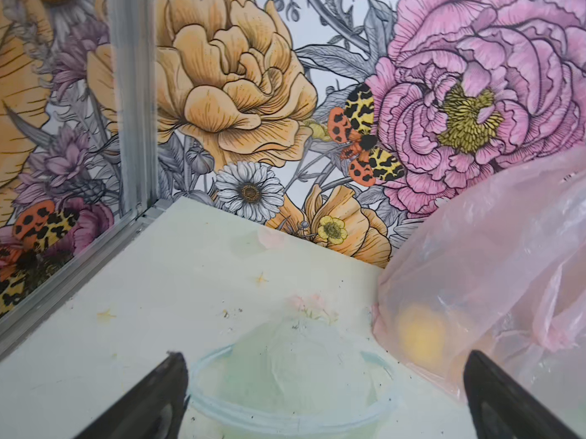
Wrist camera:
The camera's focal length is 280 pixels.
Could the robot's hand more easily wrap fully around the yellow fruit at (419, 324) than around the plastic bag at (525, 275)?
Answer: yes
Standing equally far from each, which of the plastic bag at (525, 275) or the yellow fruit at (419, 324) would call for the shorter focal length to fill the shot?
Answer: the plastic bag
If the photo were mistakenly rotated 180 degrees and then flipped top-to-bottom, which side of centre would the plastic bag at (525, 275) be on, right or left?
Answer: left
